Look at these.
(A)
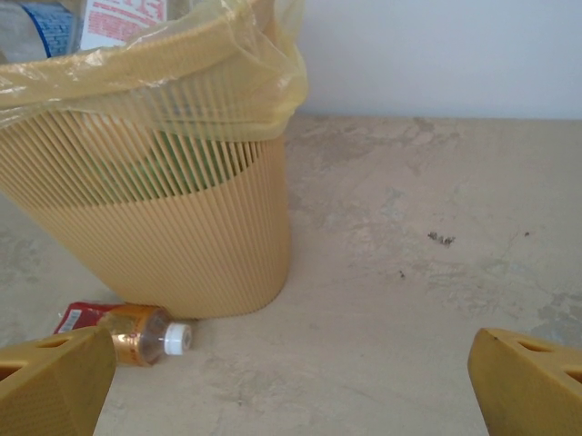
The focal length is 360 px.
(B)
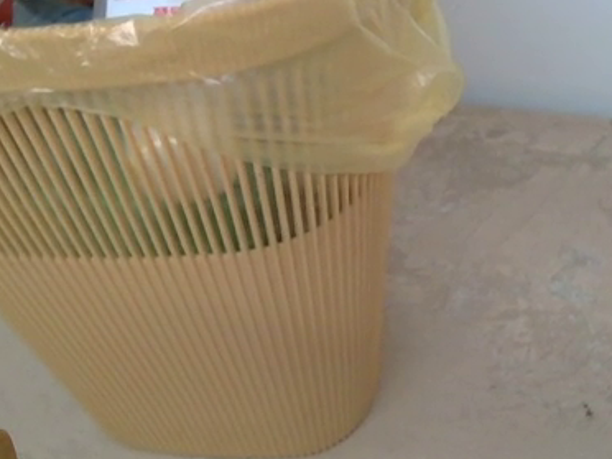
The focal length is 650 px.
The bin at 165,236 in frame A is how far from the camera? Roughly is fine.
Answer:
Maybe 286 millimeters.
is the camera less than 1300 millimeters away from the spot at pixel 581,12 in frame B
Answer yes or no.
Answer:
Yes
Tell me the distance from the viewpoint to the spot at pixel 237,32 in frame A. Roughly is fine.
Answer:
The camera is 186 millimeters from the spot at pixel 237,32 in frame A.
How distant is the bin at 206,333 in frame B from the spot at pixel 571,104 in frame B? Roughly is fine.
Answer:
I'd say 483 millimeters.
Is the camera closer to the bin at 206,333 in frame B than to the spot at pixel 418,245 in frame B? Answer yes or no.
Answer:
Yes
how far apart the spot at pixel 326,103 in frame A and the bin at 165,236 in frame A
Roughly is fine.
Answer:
I get 462 millimeters.
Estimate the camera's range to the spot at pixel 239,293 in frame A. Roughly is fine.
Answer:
It's about 371 millimeters away.
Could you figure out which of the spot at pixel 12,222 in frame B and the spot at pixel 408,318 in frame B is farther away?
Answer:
That's the spot at pixel 408,318 in frame B.
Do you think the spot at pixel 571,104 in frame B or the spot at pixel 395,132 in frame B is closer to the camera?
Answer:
The spot at pixel 395,132 in frame B is closer.
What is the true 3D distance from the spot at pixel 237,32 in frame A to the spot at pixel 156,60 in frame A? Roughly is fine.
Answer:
Straight line: 44 millimeters.
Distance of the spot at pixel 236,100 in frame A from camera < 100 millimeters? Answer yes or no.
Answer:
No
